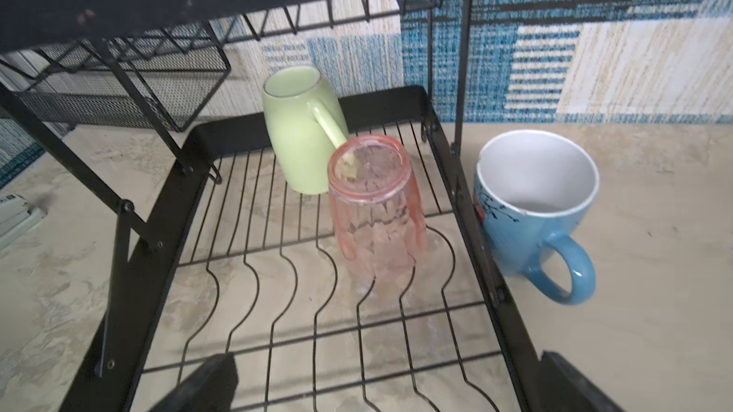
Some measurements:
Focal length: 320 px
[request] To crop away whatever lies beyond the translucent pink tumbler, on the side opposite the light blue mug at (537, 174), which edge of the image would you trim, right or left?
[reply] left
[request] If rows were numbered upward starting from the bottom edge, which of the pale green mug at (303, 114) or the translucent pink tumbler would be in a higher-numbered row?
[reply] the pale green mug
[request] If a divider is placed between the translucent pink tumbler and the light blue mug at (537, 174), on which side of it in the image does the translucent pink tumbler end up, left or right?
[reply] left
[request] Turn the image a quarter turn counterclockwise. Which of the translucent pink tumbler or the pale green mug at (303, 114) would then be further left?
[reply] the pale green mug
